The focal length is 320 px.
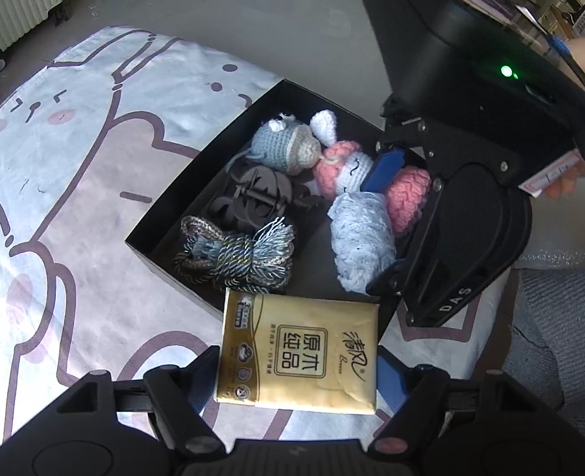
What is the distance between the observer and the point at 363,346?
13.0cm

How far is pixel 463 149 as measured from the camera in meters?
0.126

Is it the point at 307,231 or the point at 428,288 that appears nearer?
the point at 428,288

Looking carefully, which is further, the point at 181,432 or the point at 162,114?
the point at 162,114

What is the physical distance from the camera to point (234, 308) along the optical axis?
13.5 centimetres

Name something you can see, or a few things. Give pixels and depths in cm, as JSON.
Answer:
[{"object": "cartoon-bear cloth", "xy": [63, 158], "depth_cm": 28.6}, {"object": "black box", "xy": [161, 240], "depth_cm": 23.6}]

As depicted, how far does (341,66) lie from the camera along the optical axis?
629 mm

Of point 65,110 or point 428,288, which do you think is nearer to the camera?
point 428,288

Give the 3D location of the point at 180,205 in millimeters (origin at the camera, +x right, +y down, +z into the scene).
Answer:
(-87, -26, 237)

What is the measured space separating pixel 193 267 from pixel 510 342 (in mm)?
318

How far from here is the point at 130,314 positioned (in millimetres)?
235

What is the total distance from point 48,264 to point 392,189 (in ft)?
1.050

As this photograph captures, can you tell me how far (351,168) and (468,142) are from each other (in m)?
0.139

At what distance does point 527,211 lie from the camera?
94 mm

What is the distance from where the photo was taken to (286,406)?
4.67 inches

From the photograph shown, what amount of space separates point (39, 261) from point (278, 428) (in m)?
0.271

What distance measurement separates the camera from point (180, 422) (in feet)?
0.210

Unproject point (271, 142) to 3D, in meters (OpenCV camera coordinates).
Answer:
(-0.017, -0.080, 0.257)
